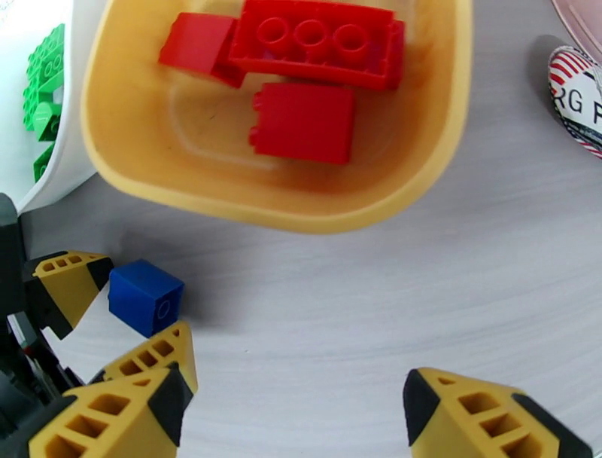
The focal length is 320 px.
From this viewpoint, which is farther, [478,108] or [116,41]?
[478,108]

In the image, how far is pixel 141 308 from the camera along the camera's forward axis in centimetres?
16.4

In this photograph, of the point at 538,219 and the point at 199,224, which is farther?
the point at 199,224

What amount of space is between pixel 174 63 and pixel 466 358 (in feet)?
0.747

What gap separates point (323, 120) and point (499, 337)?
0.500 ft

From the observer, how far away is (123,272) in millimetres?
170

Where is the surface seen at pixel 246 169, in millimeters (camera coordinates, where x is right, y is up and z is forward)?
(-28, 33, 163)

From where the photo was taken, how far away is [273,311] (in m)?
0.178

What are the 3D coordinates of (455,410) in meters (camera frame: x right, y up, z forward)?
(0.039, -0.044, 0.061)

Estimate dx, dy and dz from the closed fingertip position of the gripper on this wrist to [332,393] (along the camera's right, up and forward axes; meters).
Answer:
(0.019, -0.051, 0.088)

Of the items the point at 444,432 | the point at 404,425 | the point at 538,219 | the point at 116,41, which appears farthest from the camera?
the point at 404,425

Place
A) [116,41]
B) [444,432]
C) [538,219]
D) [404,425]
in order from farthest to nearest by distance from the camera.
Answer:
[404,425]
[538,219]
[116,41]
[444,432]

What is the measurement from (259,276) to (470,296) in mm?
117

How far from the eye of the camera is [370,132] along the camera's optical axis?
0.474 feet

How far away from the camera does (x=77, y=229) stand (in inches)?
8.30

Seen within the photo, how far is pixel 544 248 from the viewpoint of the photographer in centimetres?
13.4

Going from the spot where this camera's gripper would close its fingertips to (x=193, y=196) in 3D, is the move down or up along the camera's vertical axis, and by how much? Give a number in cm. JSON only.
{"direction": "up", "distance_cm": 6.2}

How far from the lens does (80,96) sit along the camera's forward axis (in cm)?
12.6

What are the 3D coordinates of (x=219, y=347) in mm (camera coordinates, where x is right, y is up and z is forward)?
(-52, -75, 192)

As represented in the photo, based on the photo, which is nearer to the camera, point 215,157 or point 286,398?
point 215,157

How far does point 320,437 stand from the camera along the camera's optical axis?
0.615 feet

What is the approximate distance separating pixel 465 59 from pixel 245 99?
0.116 m

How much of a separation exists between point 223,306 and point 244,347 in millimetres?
29

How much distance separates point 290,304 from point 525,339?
0.479 feet

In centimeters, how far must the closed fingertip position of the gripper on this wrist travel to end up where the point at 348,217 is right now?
5.5

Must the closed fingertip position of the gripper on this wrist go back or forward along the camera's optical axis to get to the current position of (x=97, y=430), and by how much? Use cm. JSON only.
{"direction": "back", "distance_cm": 3.4}

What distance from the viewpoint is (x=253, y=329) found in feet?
0.600
